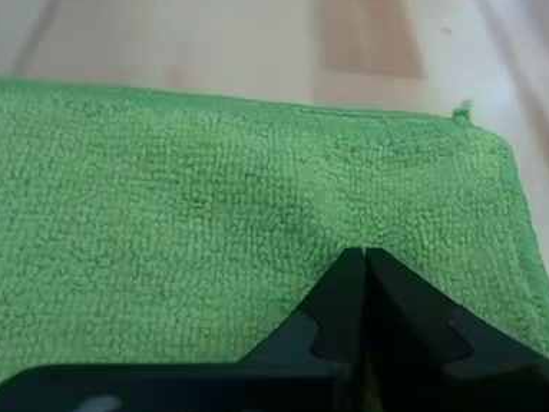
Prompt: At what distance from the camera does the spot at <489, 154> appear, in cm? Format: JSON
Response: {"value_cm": 10.0}

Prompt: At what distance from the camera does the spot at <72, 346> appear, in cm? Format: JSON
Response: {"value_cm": 7.7}

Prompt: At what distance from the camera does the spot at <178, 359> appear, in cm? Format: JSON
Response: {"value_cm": 7.9}

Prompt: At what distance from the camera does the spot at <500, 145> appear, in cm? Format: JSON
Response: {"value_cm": 10.1}

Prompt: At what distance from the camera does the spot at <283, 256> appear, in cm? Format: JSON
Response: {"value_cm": 8.9}

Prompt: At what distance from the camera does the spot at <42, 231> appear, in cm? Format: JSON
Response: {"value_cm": 8.6}

